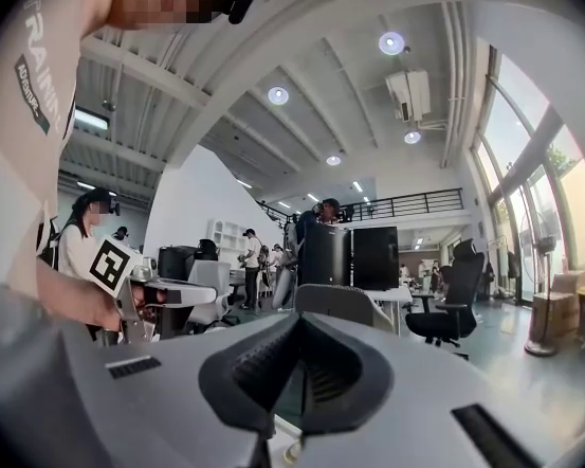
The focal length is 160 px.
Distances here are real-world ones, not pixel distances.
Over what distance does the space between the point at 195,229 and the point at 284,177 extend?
675.8 centimetres

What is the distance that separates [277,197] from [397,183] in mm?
5897

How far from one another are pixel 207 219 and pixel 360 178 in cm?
590.9

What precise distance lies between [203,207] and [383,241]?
346.1 cm

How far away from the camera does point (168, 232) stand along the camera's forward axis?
2350mm

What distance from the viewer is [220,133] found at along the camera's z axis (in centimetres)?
550.8

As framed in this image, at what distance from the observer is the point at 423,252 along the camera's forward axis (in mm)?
5947

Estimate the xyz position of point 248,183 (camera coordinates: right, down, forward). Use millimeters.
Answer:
(-2494, -2806, 8634)

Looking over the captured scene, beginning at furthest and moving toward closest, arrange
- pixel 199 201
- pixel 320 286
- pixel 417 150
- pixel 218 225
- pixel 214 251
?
pixel 417 150 → pixel 218 225 → pixel 199 201 → pixel 214 251 → pixel 320 286

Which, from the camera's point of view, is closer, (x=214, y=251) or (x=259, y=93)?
(x=214, y=251)

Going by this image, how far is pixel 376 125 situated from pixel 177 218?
21.701 ft

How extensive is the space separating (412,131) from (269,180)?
7.19m

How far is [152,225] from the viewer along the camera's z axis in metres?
2.04

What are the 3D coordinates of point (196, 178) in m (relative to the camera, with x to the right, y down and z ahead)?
(-2.085, -1.199, 3.109)

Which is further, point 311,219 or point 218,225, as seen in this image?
point 218,225

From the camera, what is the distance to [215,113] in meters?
1.39

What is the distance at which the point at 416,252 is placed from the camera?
242.64 inches

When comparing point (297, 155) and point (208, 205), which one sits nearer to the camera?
point (208, 205)

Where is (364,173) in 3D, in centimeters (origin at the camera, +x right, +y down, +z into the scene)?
(301.2, -258.8, 615.4)

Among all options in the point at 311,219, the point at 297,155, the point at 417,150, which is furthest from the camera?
the point at 297,155

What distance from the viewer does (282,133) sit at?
588.2cm

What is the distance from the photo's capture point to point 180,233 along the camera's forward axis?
8.574 ft

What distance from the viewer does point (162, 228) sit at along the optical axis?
222.5 centimetres
